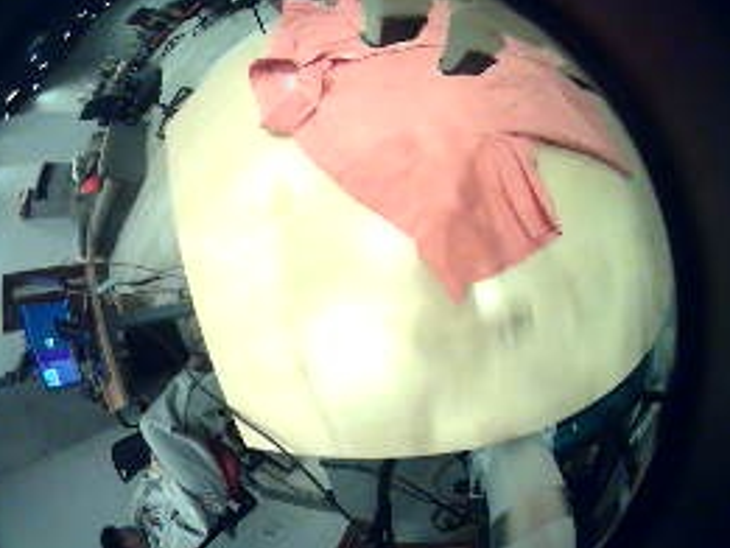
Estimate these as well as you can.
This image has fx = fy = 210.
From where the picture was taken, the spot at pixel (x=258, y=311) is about 24.8 cm away.
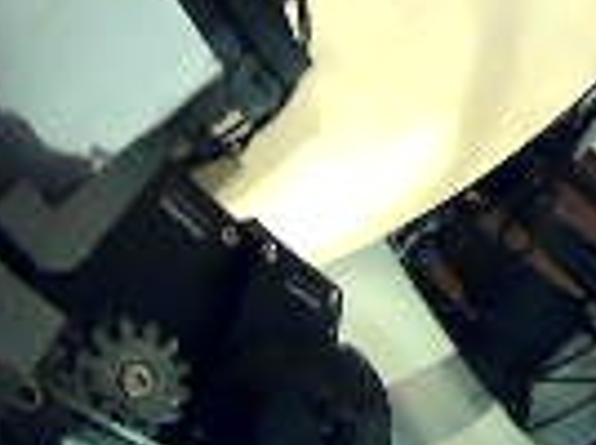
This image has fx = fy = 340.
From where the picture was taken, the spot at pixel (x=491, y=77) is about 11.7 cm away.
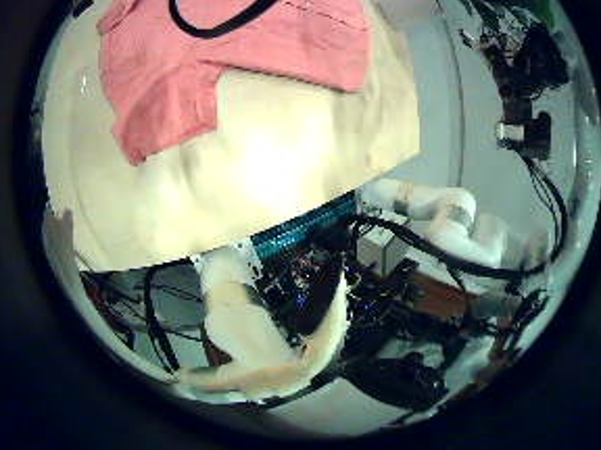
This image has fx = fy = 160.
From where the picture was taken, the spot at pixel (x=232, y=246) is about 33.0 cm away.
